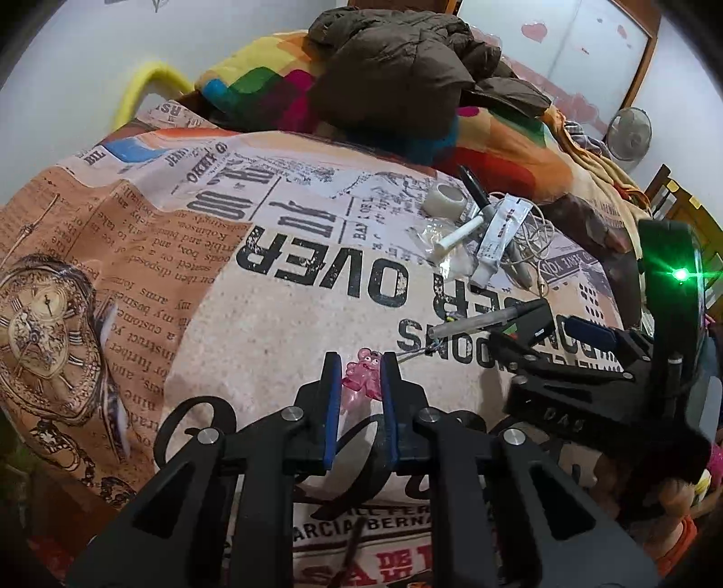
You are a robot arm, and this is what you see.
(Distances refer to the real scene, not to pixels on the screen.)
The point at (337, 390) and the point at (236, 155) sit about 0.278 m from each other.
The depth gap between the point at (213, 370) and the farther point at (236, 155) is 0.129 m.
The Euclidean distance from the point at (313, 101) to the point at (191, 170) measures 0.210 m.
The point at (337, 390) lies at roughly 0.094 m from the camera.
